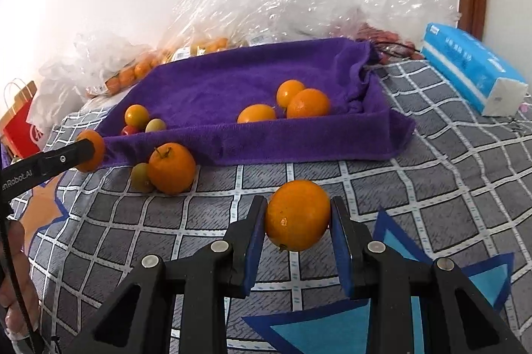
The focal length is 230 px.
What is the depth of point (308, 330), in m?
0.092
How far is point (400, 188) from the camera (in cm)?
15.5
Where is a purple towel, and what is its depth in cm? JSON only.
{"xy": [199, 95], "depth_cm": 29.7}
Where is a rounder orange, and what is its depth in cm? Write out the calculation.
Location: (296, 220)
Endpoints: (266, 210), (329, 219)
Size in pixels = √((329 − 266)² + (219 − 210)²) = 64 px
True size ≈ 2.9 cm
Distance = focal length × true size ÷ size in pixels = 230 × 2.9 ÷ 64 = 10.4 cm
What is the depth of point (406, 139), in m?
0.185
